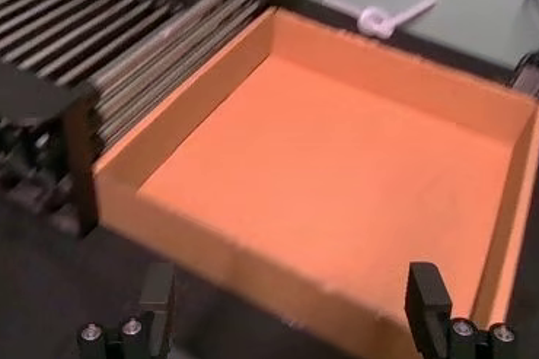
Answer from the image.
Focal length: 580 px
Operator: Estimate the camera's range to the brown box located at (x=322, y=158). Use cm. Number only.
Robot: 36.2
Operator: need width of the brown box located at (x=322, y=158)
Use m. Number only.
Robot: 0.202
